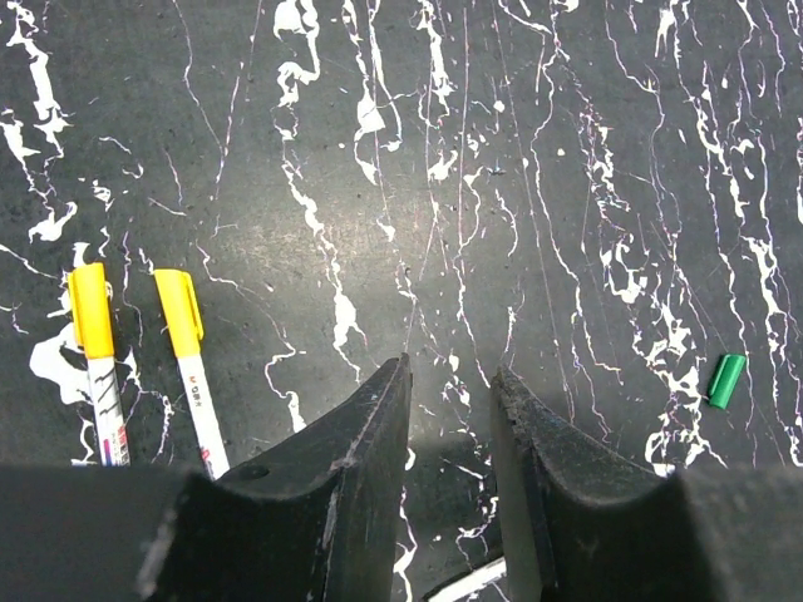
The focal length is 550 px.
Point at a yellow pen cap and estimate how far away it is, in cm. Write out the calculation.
Pixel: (173, 281)
Opposite edges: (170, 269), (193, 355)
Apparent size = √((193 − 170)² + (355 − 269)²) = 89 px
Actual size ≈ 4.1 cm
Distance from the camera = focal length × actual size / apparent size = 550 × 4.1 / 89 = 25.3 cm
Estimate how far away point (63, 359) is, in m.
0.239
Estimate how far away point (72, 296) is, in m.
0.235
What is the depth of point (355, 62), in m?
0.287
